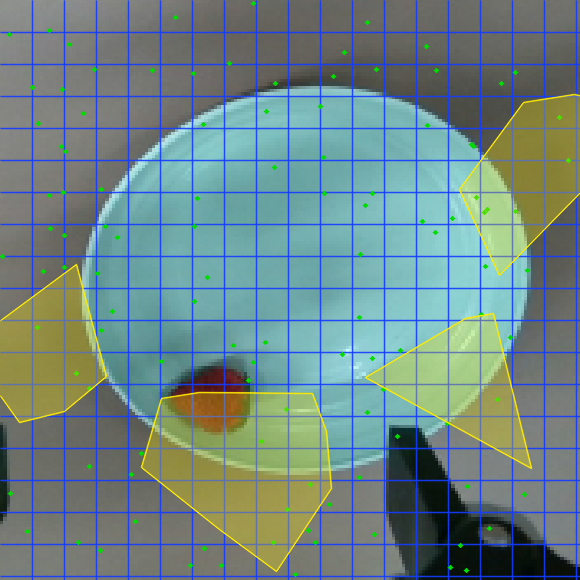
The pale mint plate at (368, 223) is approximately 19.3 cm in width.
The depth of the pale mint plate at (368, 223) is 29.5 cm.
